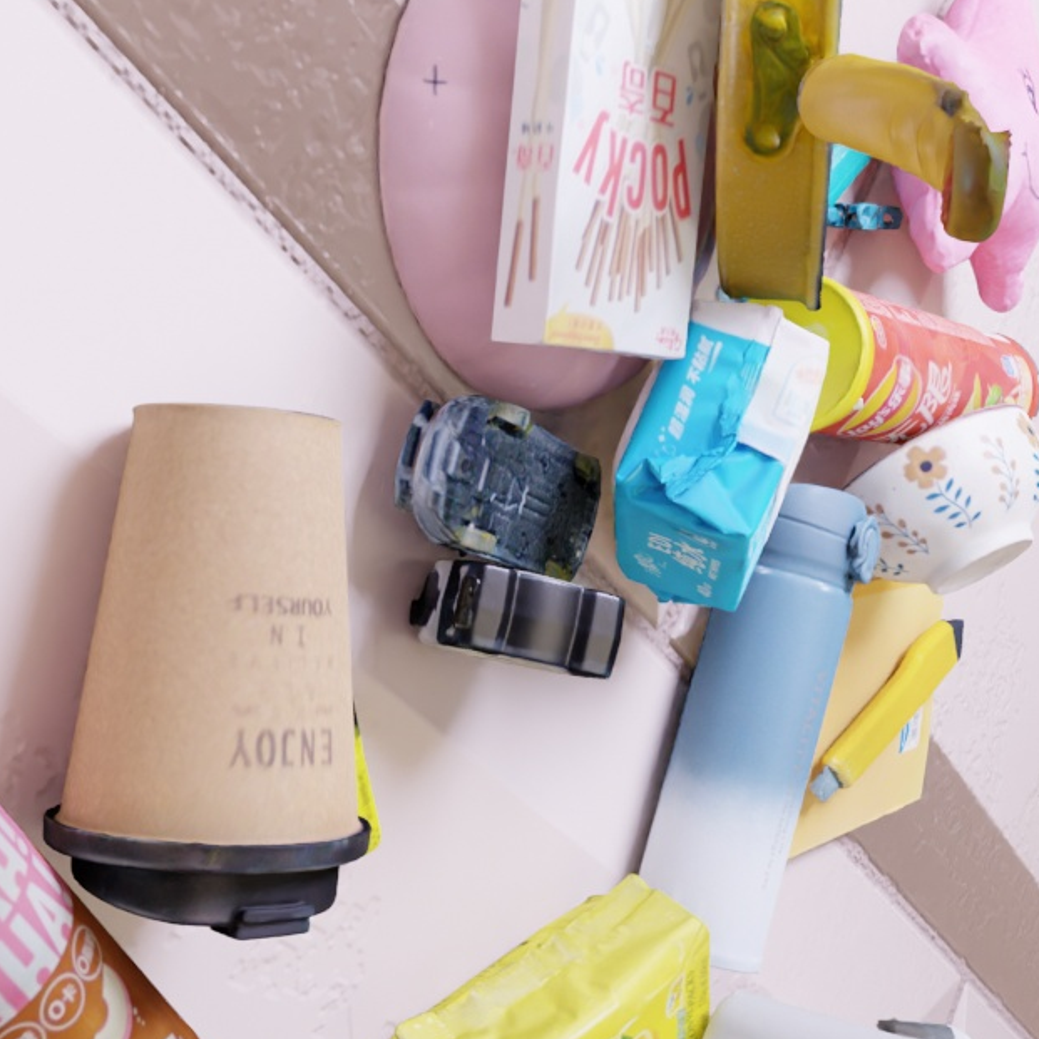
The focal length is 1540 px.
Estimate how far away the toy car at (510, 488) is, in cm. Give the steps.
Opposite edges: (399, 455), (599, 505)
True size across the view: about 7.6 cm
Size in pixels = sqrt((599 - 399)^2 + (505 - 455)^2) = 206 px
Distance = focal length * true size / size in pixels = 1540 * 7.6 / 206 = 56.8 cm
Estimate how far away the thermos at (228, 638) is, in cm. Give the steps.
Opposite edges: (299, 414), (187, 926)
True size across the view: about 15.2 cm
Size in pixels = sqrt((299 - 187)^2 + (926 - 414)^2) = 524 px
Distance = focal length * true size / size in pixels = 1540 * 15.2 / 524 = 44.7 cm
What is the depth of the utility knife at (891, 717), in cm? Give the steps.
Opposite edges: (962, 620), (817, 801)
True size across the view: about 12.7 cm
Size in pixels = sqrt((962 - 817)^2 + (801 - 620)^2) = 232 px
Distance = focal length * true size / size in pixels = 1540 * 12.7 / 232 = 84.3 cm
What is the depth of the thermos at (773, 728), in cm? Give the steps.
Opposite edges: (844, 493), (711, 963)
True size across the view: about 22.3 cm
Size in pixels = sqrt((844 - 711)^2 + (963 - 493)^2) = 488 px
Distance = focal length * true size / size in pixels = 1540 * 22.3 / 488 = 70.4 cm
